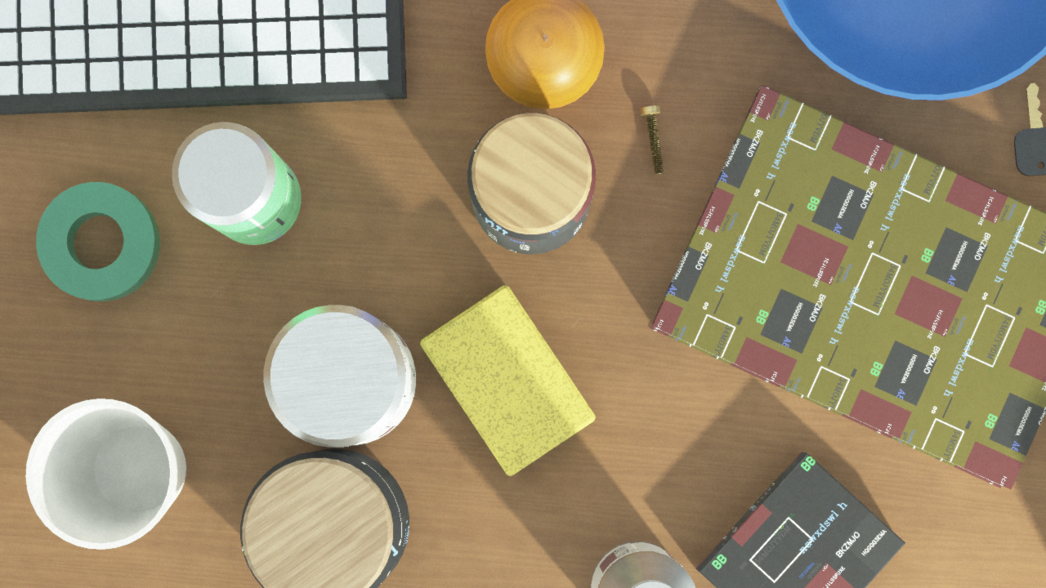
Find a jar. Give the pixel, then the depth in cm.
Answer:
(531, 182), 111.1 cm

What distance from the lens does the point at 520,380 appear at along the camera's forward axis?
1196 millimetres

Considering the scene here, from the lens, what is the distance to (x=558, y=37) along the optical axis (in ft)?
3.853

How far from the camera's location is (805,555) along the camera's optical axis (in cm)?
119.3

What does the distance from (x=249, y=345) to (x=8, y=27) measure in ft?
0.740

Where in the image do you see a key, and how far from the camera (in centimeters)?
(1031, 139), 122.9 centimeters

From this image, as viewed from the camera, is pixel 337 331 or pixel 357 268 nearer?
pixel 337 331

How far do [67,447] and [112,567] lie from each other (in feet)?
0.305

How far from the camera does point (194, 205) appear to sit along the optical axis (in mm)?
1096

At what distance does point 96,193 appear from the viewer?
1212mm

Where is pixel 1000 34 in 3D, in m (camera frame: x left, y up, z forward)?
(-0.269, 0.146, 1.214)

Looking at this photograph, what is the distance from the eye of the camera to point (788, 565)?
1.193 meters

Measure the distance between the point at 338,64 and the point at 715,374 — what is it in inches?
10.88

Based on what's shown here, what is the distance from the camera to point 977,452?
1.194m

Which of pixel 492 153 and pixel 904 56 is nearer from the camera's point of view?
pixel 492 153

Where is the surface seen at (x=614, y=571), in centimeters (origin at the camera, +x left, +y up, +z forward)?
(-4.7, -14.2, 110.5)

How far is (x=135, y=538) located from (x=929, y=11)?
1.748 feet

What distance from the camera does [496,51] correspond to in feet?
3.890
